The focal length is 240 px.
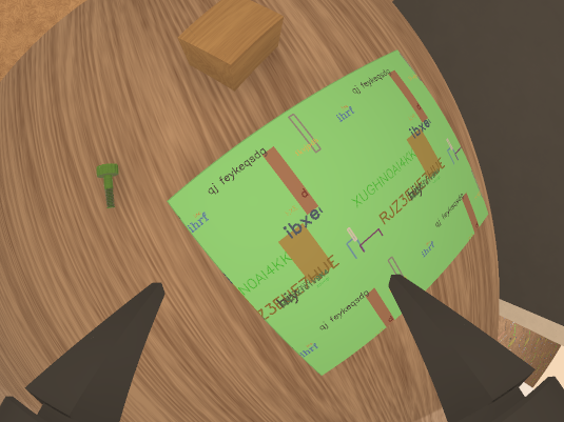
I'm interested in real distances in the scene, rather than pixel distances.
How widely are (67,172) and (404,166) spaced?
0.904 ft

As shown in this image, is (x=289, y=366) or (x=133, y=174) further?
(x=289, y=366)

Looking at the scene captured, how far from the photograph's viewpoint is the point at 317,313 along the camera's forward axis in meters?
0.132

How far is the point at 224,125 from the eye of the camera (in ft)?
0.568

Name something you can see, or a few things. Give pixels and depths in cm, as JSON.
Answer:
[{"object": "block", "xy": [231, 39], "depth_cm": 13.0}, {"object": "bolt", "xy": [108, 180], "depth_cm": 15.1}, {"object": "box", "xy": [337, 208], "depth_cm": 13.1}]

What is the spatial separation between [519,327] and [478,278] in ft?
7.317

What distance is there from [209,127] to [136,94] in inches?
3.09

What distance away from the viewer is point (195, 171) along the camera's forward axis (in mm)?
172

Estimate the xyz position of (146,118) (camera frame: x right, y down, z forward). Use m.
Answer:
(-0.111, -0.078, 0.164)

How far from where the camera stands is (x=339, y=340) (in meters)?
0.135

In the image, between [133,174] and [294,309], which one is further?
[133,174]

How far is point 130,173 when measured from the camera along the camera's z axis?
0.165 m

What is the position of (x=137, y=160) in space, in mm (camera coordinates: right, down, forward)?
(-116, -42, 165)

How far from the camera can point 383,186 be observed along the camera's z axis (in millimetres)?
134

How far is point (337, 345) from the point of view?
0.444ft

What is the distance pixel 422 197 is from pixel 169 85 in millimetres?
211

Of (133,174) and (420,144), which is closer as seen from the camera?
(420,144)

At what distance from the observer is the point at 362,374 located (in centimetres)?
19.9
